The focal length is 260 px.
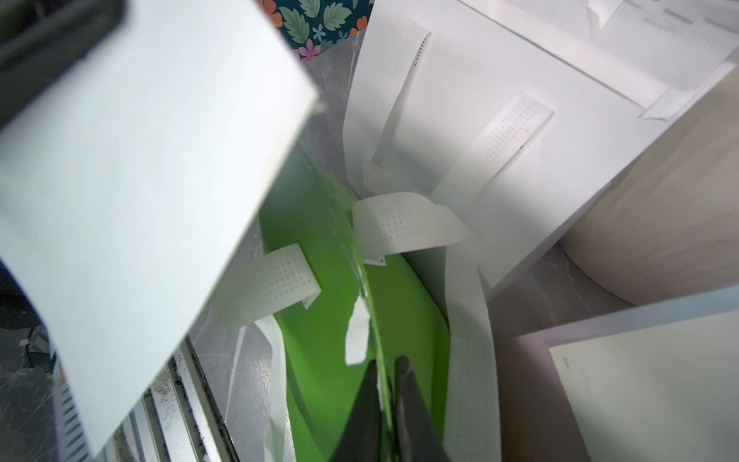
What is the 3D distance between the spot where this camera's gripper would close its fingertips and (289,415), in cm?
19.1

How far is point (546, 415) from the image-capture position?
145mm

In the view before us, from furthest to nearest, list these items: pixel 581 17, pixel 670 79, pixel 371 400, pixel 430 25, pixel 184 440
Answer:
pixel 184 440 → pixel 430 25 → pixel 581 17 → pixel 670 79 → pixel 371 400

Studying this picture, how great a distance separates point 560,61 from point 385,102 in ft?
0.44

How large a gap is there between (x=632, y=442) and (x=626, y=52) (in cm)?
16.1

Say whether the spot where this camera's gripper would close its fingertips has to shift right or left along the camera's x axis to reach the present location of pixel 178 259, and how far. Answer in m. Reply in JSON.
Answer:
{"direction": "left", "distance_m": 0.041}

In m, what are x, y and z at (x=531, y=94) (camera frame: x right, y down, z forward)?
(0.087, -0.071, 0.149)

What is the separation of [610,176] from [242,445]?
36.0 centimetres

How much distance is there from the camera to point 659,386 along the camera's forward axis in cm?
10.6

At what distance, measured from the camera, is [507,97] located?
0.16 metres

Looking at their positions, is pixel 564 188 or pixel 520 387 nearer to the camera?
pixel 564 188

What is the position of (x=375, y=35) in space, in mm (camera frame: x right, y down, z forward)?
(-5, -157, 230)

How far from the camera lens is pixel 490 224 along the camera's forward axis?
17.5 centimetres

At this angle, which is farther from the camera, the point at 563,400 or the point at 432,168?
the point at 432,168

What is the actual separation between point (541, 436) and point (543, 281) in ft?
0.63

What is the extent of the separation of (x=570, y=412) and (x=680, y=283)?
158mm

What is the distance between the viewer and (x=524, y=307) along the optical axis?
29.3 cm

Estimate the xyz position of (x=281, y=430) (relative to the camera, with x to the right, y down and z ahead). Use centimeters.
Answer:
(-9.5, 18.1, 24.4)

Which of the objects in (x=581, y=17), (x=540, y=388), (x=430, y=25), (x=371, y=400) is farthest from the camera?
(x=430, y=25)

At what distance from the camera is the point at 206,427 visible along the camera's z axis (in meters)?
0.26

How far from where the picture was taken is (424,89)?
20.3 centimetres

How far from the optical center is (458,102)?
18.5cm

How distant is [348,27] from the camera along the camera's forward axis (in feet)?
2.18

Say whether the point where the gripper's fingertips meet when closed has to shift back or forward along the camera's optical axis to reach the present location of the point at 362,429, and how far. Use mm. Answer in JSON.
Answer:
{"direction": "back", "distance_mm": 40}

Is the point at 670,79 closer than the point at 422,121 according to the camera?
Yes

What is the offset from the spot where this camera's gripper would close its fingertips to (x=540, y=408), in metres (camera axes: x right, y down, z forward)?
(0.091, 0.048, 0.053)

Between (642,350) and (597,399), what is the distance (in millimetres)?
30
